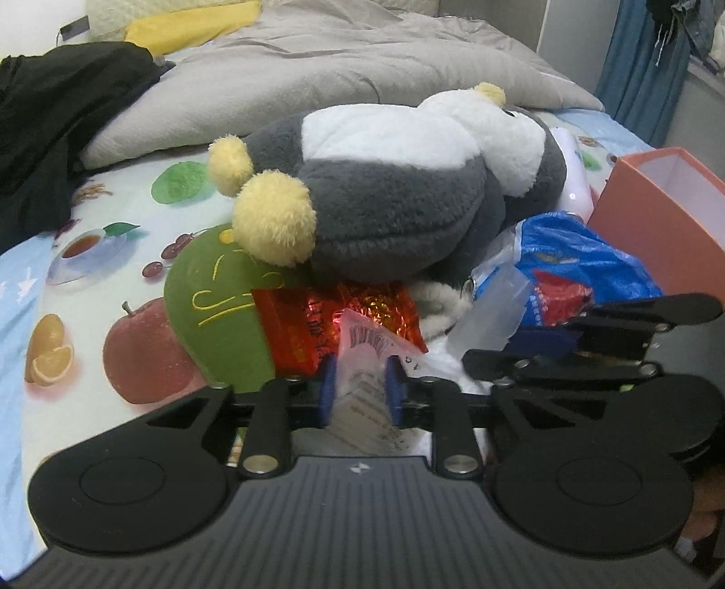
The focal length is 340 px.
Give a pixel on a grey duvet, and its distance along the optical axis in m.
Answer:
(363, 59), 0.431 m

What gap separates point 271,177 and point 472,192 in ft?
0.43

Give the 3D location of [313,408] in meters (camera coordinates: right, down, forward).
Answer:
(-0.014, 0.036, 0.095)

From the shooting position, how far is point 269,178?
0.17m

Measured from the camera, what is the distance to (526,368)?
5.60 inches

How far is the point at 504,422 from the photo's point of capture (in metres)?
0.08

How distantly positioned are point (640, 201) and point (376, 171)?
0.21 m

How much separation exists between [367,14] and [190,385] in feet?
3.32

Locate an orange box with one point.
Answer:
(666,227)

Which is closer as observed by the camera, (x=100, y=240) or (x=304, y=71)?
(x=100, y=240)

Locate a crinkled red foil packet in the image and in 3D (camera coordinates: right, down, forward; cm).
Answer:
(317, 326), at (-2.5, 2.3, 18.8)

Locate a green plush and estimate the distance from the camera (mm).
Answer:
(218,313), 171 mm

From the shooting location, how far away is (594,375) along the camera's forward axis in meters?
0.11

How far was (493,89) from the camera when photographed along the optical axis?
25.0 centimetres

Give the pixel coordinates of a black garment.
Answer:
(59, 118)

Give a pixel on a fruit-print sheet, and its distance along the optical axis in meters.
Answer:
(91, 272), 0.240 meters

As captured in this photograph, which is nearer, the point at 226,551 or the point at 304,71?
the point at 226,551

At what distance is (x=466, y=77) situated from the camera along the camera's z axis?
45.6 cm

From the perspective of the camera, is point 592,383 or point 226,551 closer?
point 226,551

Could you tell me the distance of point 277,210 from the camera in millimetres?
156

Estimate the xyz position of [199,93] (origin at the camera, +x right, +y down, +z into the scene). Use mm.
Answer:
(-223, -263, 372)

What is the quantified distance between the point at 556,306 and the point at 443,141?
0.14m

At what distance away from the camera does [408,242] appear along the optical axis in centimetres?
18.2
